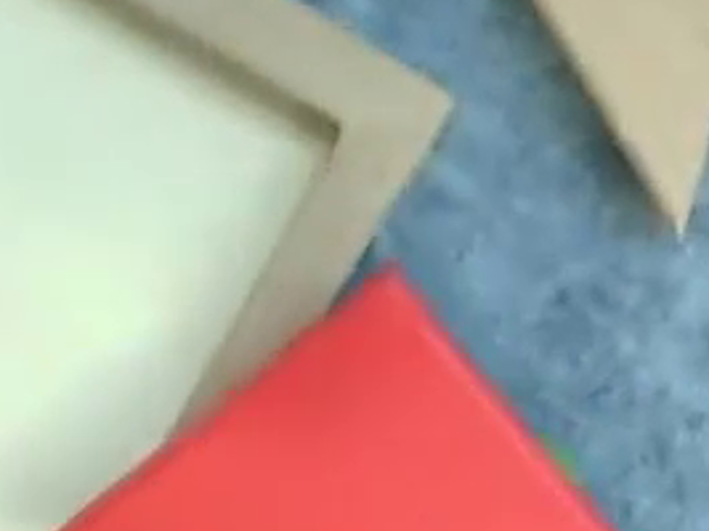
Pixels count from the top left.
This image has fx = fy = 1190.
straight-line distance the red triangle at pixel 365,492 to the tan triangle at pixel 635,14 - 6.5 cm
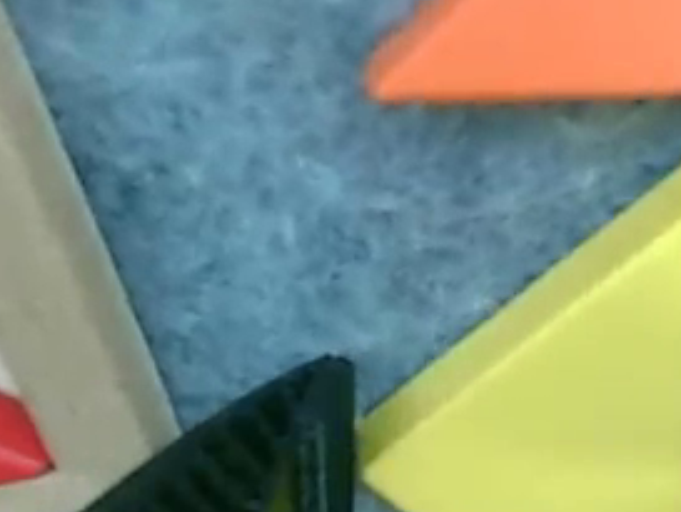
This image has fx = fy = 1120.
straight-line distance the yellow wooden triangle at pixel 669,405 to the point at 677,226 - 2.1 cm
